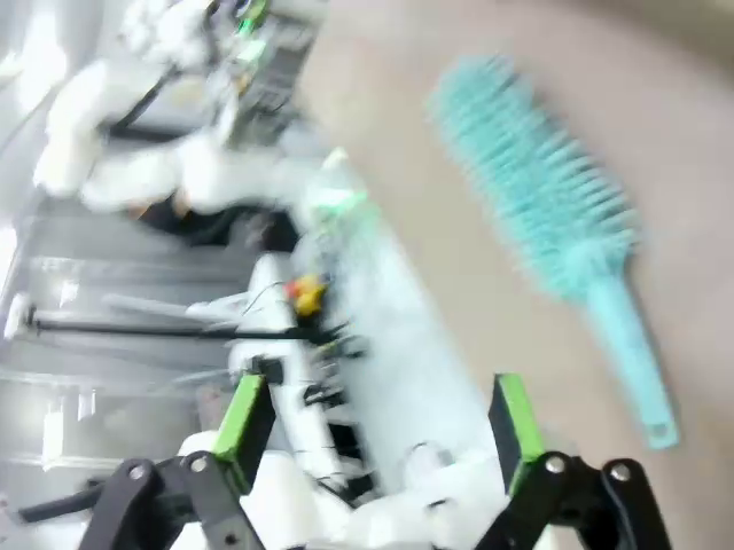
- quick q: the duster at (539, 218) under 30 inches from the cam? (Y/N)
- Y
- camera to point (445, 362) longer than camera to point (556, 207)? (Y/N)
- Y
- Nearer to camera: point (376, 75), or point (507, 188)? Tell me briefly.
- It looks like point (507, 188) is nearer.
